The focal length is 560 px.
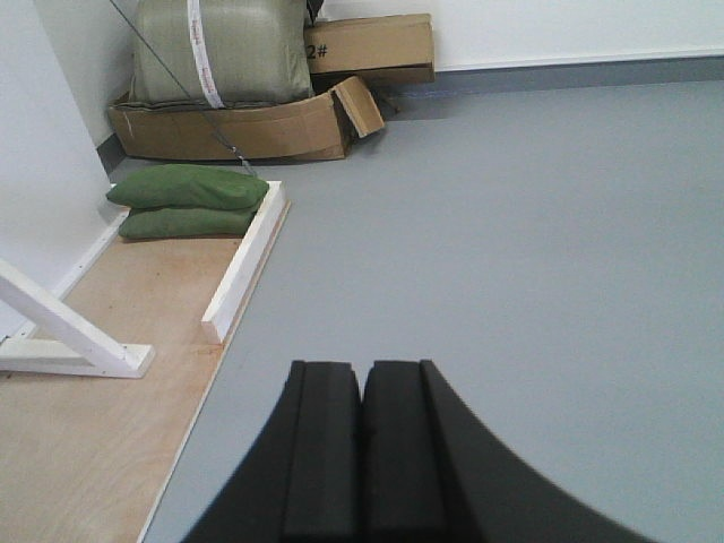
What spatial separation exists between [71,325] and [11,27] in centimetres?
80.3

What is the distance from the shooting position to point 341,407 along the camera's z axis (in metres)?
0.114

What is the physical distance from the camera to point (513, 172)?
1.888 m

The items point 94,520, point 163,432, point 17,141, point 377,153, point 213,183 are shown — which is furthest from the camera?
point 377,153

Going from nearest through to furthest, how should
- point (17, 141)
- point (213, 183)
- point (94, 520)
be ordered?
1. point (94, 520)
2. point (17, 141)
3. point (213, 183)

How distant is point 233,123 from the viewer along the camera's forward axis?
2.032 metres

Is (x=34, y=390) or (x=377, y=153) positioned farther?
(x=377, y=153)

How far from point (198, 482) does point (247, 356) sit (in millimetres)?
325

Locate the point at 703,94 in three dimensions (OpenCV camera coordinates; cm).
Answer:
(131.9, -61.2, 216.8)

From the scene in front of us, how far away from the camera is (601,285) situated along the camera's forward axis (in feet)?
4.615

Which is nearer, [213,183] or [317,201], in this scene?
[213,183]

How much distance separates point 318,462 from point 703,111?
2.400 meters

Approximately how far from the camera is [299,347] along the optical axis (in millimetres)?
1358

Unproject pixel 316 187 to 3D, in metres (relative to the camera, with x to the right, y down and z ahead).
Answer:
(-0.158, -0.234, 1.979)

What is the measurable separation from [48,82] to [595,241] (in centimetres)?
158.0

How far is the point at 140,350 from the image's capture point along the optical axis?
1.345 m

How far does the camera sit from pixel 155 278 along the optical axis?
63.79 inches

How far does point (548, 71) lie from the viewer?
2344mm

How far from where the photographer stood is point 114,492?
1086mm

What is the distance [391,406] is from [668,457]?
3.670 ft

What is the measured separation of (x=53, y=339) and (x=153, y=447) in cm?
49.7

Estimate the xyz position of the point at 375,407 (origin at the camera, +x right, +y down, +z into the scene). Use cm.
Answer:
(0.3, 3.3, 11.8)

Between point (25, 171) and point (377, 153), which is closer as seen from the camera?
point (25, 171)
